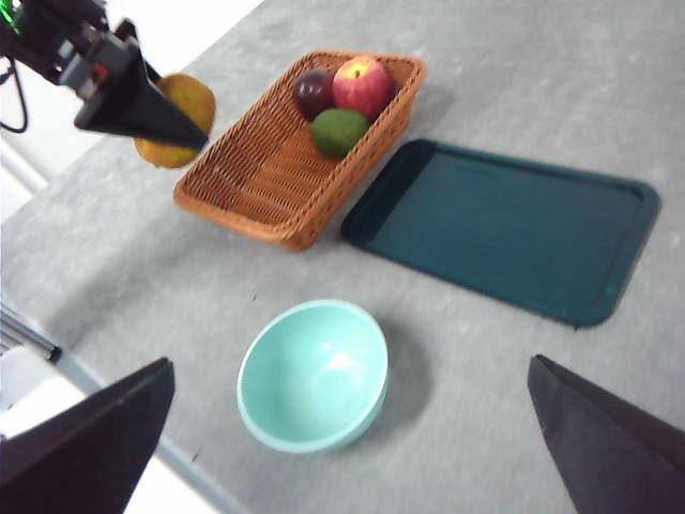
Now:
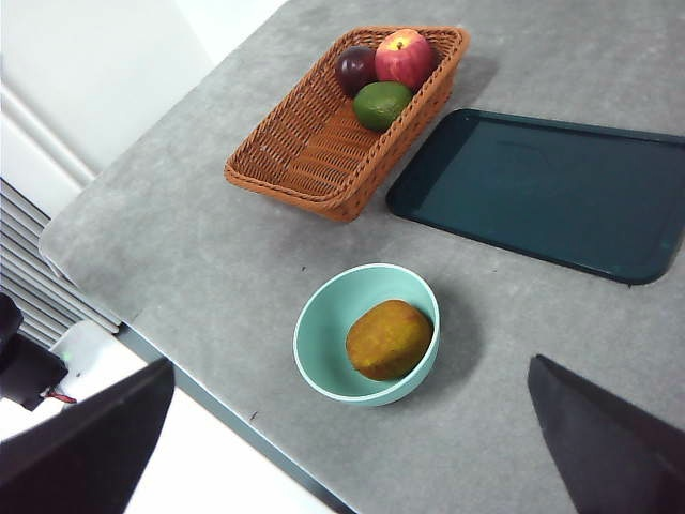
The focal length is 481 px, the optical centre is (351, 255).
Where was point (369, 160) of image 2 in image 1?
[324, 190]
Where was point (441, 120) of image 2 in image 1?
[398, 149]
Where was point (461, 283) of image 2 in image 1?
[413, 319]
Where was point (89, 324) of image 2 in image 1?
[24, 351]
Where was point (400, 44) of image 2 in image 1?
[358, 72]
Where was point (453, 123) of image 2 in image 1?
[409, 153]
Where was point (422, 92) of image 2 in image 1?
[378, 122]
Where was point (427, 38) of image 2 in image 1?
[385, 66]
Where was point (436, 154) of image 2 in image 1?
[392, 184]
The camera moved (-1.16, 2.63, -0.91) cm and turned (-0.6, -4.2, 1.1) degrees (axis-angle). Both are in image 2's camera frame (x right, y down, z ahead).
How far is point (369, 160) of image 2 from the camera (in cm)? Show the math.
Same point in image 1: (324, 190)
Lens distortion: small
Corrected for the turn = (324, 190) rotated by (0.6, 4.2, -1.1) degrees = (358, 185)
Disparity in y = 185 − 160 = 25 px
Pixels from centre = 185 − 255 = -70 px
Depth = (focal length × move down − pixels from centre × move ahead) ÷ disparity = (481 × 2.63 − (-70) × (-0.91)) ÷ 25 = (1265.03 − 63.7) ÷ 25 = 1201.33 ÷ 25 = 48.1 cm
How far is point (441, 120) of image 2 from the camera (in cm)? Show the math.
Same point in image 1: (398, 149)
Lens distortion: small
Corrected for the turn = (398, 149) rotated by (0.6, 4.2, -1.1) degrees = (432, 141)
Disparity in y = 141 − 120 = 21 px
Pixels from centre = 141 − 255 = -114 px
Depth = (focal length × move down − pixels from centre × move ahead) ÷ disparity = (481 × 2.63 − (-114) × (-0.91)) ÷ 21 = (1265.03 − 103.74) ÷ 21 = 1161.29 ÷ 21 = 55.3 cm
